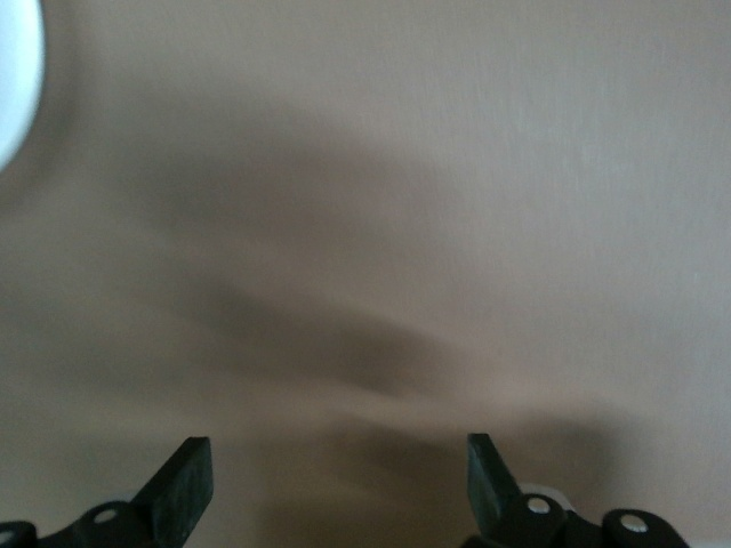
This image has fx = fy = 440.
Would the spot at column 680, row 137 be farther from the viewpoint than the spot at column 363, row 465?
No
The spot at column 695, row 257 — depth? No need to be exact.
Around 7 inches
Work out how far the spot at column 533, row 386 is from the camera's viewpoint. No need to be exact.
Around 8 inches
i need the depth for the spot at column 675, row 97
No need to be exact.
Around 6 inches
